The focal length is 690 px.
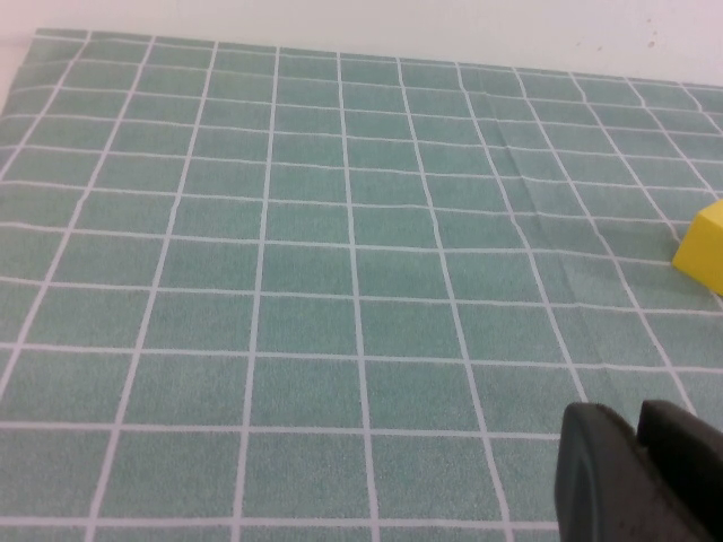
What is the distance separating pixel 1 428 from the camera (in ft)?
0.82

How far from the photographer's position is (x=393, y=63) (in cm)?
55.2

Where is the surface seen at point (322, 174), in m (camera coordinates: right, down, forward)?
(-0.025, -0.062, 0.412)

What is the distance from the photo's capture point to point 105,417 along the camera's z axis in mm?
260

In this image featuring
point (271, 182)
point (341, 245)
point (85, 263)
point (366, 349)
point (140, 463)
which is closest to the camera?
point (140, 463)

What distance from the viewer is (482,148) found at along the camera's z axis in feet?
1.51

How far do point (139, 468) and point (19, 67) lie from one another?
346 millimetres

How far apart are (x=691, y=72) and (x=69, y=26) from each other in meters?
0.51

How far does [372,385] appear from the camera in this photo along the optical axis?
287 mm

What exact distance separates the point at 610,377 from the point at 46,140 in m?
0.33

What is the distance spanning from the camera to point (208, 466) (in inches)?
9.78

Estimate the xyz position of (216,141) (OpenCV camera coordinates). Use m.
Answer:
(-0.091, -0.085, 0.427)

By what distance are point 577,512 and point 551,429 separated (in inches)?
7.26

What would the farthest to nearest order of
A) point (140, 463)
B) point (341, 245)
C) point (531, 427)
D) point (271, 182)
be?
1. point (271, 182)
2. point (341, 245)
3. point (531, 427)
4. point (140, 463)

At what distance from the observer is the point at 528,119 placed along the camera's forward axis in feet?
1.65

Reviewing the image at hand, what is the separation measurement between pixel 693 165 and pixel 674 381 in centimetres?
22.3

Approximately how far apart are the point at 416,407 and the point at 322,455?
0.05 metres

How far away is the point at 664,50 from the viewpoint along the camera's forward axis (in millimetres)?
576

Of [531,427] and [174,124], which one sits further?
[174,124]

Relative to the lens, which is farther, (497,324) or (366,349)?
(497,324)

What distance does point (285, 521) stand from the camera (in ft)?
0.77

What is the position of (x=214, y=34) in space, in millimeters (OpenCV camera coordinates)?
(-117, -191, 542)

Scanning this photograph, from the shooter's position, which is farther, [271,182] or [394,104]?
[394,104]
